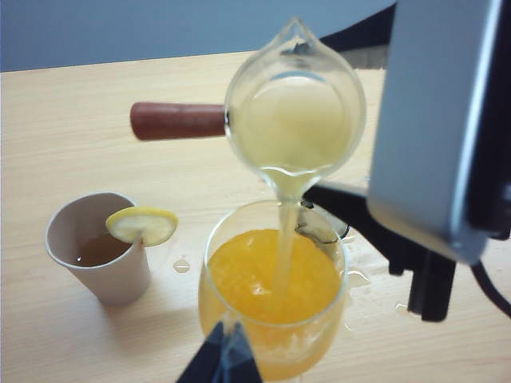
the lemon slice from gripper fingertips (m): 0.21
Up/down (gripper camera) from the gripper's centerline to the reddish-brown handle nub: up
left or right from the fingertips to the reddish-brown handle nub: left
